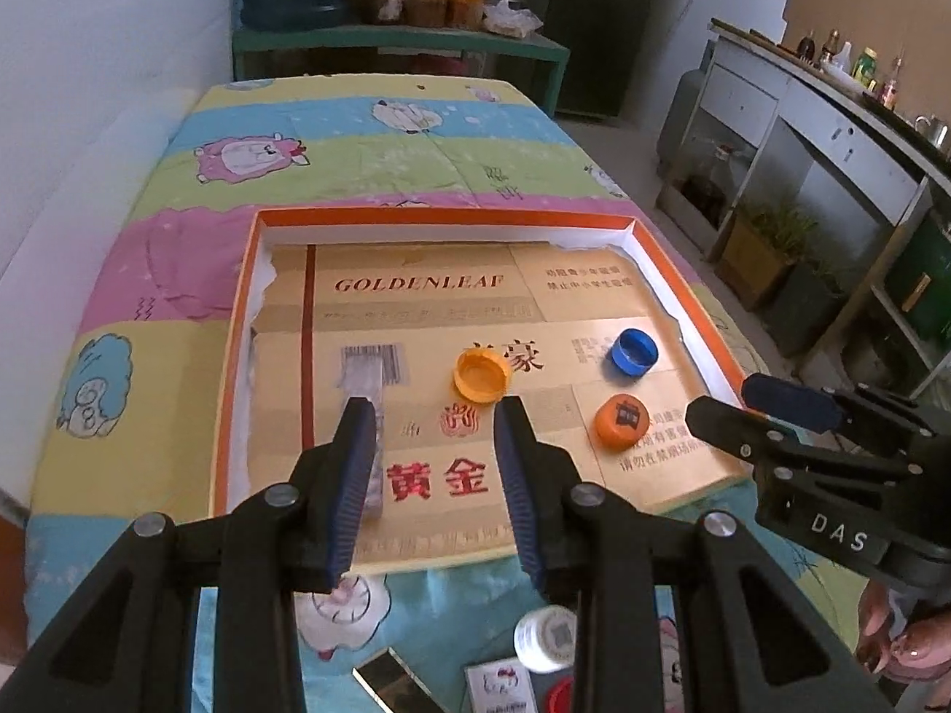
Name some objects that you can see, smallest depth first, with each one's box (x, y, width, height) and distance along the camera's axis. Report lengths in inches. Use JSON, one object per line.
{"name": "white bottle cap", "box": [514, 605, 62, 69], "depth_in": 5.3}
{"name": "orange bottle cap", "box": [593, 394, 57, 58], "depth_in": 8.7}
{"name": "orange bottle cap", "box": [453, 348, 58, 56], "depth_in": 9.4}
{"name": "shallow cardboard box", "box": [211, 207, 532, 363], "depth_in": 9.9}
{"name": "blue bottle cap", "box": [610, 328, 49, 50], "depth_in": 10.6}
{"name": "green wooden bench", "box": [232, 25, 338, 92], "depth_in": 37.5}

